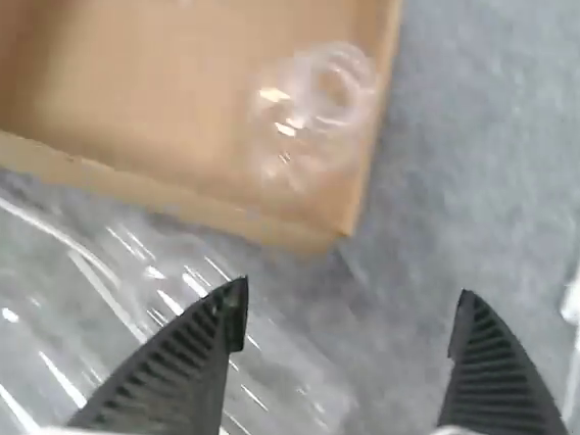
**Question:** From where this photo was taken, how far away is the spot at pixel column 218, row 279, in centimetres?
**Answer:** 20.5 cm

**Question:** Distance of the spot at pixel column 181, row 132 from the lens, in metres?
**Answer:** 0.222 m

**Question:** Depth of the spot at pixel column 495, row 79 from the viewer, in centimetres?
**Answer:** 25.7 cm

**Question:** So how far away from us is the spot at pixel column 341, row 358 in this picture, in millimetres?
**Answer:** 208 mm

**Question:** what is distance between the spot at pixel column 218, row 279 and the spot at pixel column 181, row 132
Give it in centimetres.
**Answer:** 7.3 cm

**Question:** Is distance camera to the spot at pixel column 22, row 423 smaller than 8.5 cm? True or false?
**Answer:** false

